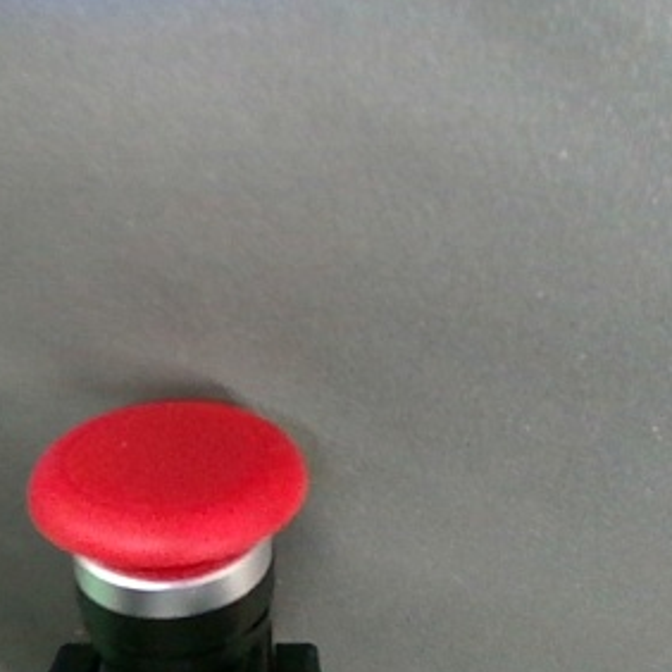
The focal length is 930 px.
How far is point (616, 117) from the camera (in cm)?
12.6
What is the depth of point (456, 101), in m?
0.125
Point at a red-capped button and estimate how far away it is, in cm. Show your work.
Location: (163, 492)
Edges: (29, 490), (306, 490)
Size in the image = 306 - 29 = 277 px
True size ≈ 3.7 cm
Depth = focal length * true size / size in the image = 930 * 3.7 / 277 = 12.4 cm
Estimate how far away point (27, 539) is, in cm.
16.1
